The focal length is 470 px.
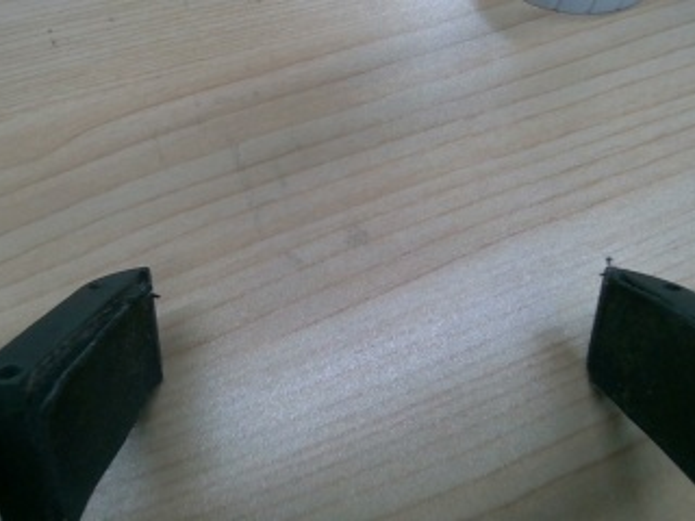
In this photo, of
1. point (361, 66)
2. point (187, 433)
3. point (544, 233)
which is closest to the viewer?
point (187, 433)

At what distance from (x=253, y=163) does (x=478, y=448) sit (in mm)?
84

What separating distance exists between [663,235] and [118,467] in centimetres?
13.0

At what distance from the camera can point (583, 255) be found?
0.11m

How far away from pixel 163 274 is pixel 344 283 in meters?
0.04

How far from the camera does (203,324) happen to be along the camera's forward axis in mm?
101

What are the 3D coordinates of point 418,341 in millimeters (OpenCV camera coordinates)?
(15, 17, 101)

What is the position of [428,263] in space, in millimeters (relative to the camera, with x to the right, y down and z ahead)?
(18, 1, 109)

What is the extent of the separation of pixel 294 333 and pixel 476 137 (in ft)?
0.23

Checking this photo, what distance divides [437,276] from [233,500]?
0.204 ft

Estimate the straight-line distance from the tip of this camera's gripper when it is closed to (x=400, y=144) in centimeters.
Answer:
4.1

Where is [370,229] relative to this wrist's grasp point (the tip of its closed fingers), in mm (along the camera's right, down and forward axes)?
(2, -15, -1)

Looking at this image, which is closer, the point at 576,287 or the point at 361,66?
the point at 576,287

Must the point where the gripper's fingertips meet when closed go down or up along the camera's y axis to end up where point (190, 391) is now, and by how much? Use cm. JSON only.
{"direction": "down", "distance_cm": 1.9}

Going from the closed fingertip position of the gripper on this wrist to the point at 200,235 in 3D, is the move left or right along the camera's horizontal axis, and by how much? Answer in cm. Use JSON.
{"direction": "left", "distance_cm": 3.8}

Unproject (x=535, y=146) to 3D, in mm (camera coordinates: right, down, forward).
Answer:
(49, -30, 126)

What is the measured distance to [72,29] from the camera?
142mm

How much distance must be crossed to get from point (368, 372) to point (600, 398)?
0.154ft

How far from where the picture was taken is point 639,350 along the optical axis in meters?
0.08

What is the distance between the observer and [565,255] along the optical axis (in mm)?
112

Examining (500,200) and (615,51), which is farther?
(615,51)

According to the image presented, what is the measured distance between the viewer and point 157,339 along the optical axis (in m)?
0.10

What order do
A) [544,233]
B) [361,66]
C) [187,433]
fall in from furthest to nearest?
[361,66] → [544,233] → [187,433]

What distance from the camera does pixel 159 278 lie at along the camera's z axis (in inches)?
4.16

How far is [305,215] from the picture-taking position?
0.11 m

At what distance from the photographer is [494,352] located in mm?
101

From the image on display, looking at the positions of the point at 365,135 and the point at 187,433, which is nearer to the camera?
the point at 187,433
